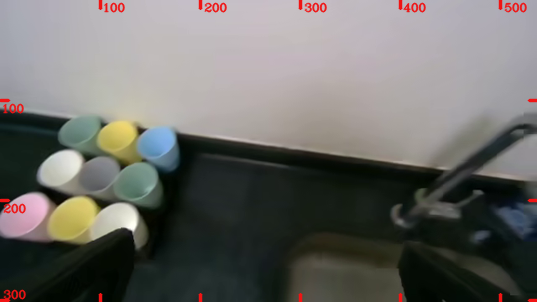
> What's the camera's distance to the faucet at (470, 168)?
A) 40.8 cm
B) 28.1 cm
A)
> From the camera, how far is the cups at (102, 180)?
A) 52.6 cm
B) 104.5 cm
A)
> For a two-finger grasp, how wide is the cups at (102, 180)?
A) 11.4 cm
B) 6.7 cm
B)
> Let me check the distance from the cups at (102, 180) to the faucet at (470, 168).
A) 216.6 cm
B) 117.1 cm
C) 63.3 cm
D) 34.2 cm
C)
